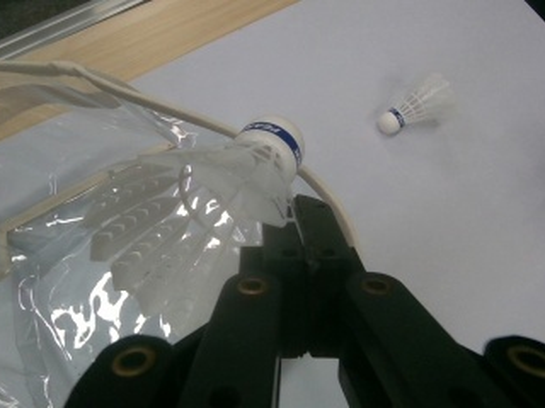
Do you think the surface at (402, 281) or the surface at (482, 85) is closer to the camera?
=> the surface at (402, 281)
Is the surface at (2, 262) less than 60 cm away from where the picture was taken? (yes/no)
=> yes
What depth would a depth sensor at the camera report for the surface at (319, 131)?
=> 43.2 cm
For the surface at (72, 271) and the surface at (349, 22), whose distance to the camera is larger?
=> the surface at (349, 22)
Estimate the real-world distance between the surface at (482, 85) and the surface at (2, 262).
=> 58.0 cm
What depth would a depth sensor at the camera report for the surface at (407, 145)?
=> 44.9 cm
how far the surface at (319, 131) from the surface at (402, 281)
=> 19.0 cm
